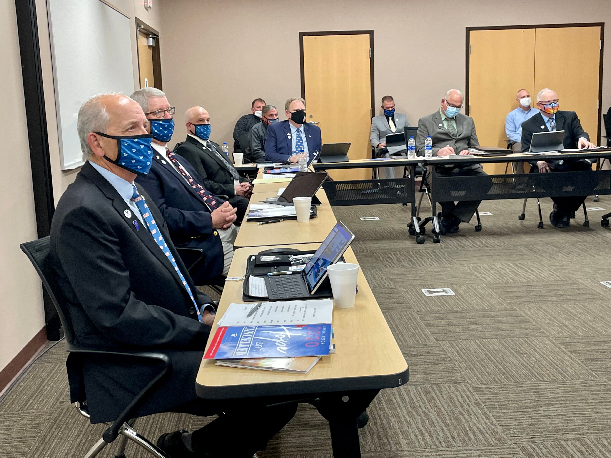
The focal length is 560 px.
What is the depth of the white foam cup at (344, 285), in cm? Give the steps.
Edges: (342, 262), (342, 308)
Physical size ≈ 12.3 cm
Size in pixels = 308 - 262 = 46 px
Depth = focal length * physical size / size in pixels = 560 * 12.3 / 46 = 149.7 cm
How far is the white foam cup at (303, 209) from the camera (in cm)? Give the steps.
Edges: (301, 196), (301, 222)
Physical size ≈ 11.8 cm
Size in pixels = 222 - 196 = 26 px
Depth = focal length * physical size / size in pixels = 560 * 11.8 / 26 = 254.2 cm
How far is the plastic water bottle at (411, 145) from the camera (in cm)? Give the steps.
Edges: (411, 135), (411, 159)
Physical size ≈ 21.8 cm
Size in pixels = 159 - 135 = 24 px
Depth = focal length * physical size / size in pixels = 560 * 21.8 / 24 = 508.7 cm
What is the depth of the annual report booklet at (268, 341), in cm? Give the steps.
Edges: (211, 343), (330, 339)
Physical size ≈ 26.9 cm
Size in pixels = sqrt((330 - 211)^2 + (343 - 339)^2) = 119 px
Depth = focal length * physical size / size in pixels = 560 * 26.9 / 119 = 126.6 cm
